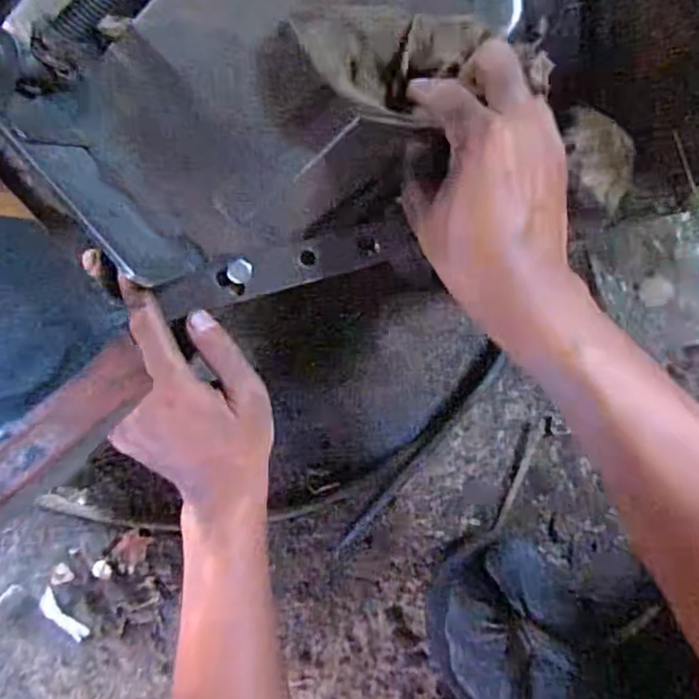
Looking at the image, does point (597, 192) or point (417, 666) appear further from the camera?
point (417, 666)

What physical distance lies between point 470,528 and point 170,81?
0.356 meters

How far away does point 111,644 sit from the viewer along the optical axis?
0.533 metres

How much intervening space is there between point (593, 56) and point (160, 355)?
32.5cm

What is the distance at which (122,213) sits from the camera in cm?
35.0

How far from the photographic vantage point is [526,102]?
0.280 meters

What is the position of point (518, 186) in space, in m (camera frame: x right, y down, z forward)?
(0.077, -0.075, 0.273)

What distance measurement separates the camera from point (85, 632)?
530mm

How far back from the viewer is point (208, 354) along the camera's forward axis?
380mm

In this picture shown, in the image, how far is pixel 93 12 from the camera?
32.7 centimetres

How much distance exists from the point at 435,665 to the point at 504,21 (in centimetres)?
44.1

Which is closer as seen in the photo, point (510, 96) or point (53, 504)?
point (510, 96)

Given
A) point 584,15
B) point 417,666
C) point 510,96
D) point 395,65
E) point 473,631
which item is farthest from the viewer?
point 417,666

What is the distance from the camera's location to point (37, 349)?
0.472 ft

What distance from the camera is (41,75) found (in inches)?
12.81

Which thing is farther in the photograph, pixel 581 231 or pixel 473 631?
pixel 473 631

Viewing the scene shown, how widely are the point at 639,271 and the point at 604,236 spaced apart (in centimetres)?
3.4

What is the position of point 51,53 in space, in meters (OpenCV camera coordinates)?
(-0.158, -0.158, 0.325)

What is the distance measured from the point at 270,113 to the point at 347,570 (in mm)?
328

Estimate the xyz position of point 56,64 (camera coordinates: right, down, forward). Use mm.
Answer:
(-157, -154, 328)

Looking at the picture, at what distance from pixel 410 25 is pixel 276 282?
16.3cm

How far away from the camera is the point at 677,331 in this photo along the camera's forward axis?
405 millimetres

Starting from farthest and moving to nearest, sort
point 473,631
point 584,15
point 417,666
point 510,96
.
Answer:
point 417,666, point 473,631, point 584,15, point 510,96
